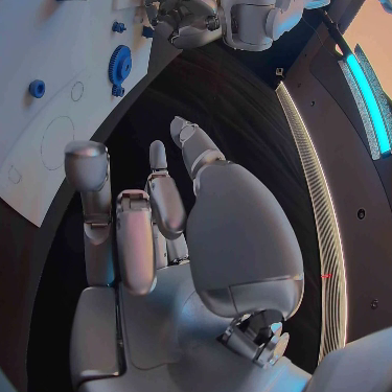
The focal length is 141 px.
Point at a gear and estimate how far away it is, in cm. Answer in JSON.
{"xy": [119, 62], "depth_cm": 19.0}
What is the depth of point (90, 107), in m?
0.182
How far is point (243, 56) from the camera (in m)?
2.246
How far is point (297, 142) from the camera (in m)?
1.570
